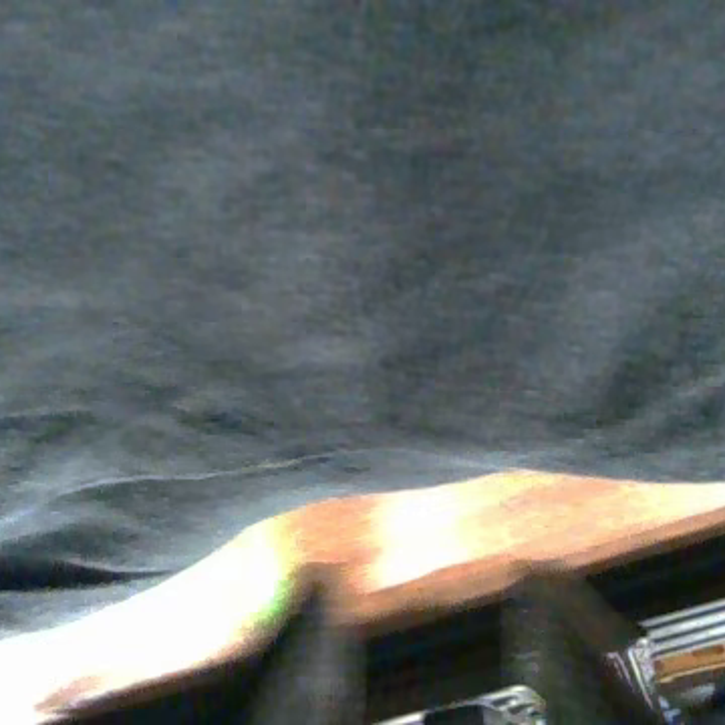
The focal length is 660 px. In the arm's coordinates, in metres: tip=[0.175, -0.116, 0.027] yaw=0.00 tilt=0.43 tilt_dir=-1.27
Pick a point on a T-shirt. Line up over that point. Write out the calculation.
T-shirt: pixel (222, 274)
Where the gripper would land: (408, 420)
Offset right in the picture ≈ -0.025 m
Offset up in the picture ≈ 0.034 m
Picture right, in the arm's axes = (cos(yaw), sin(yaw)) = (cos(0.00), sin(0.00)) = (1.000, 0.000)
Picture up, in the arm's axes = (-sin(yaw), cos(yaw)) = (0.000, 1.000)
Move = offset right × picture right + offset up × picture up = -0.025 × (1.000, 0.000) + 0.034 × (0.000, 1.000) = (-0.025, 0.034) m
New position = tip + move = (0.175, -0.116) + (-0.025, 0.034) = (0.150, -0.082) m
Distance to move = √((-0.025)² + 0.034²) = 0.042 m
Lined up to begin with (within 0.02 m)? 0.042 ≥ 0.02, so no
